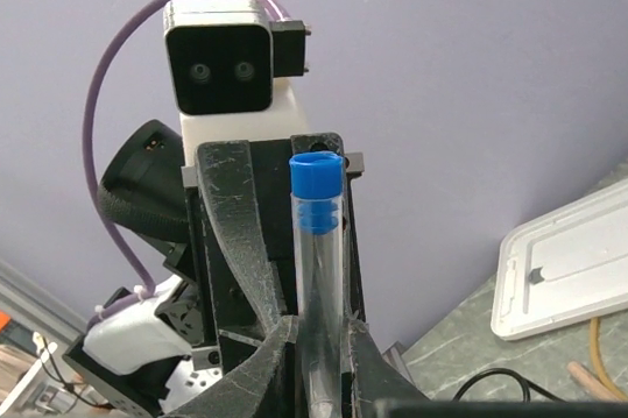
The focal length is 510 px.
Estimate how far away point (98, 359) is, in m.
0.493
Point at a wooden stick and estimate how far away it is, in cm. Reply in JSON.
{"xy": [581, 375], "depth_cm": 52.7}
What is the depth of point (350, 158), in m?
0.224
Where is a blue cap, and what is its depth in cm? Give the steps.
Position in the image: (314, 165)
Endpoints: (291, 175), (343, 175)
Apparent size = 343 - 291 = 52 px
Real size ≈ 1.3 cm
Depth = focal length × real size / apparent size = 510 × 1.3 / 52 = 12.8 cm
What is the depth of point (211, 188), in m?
0.195
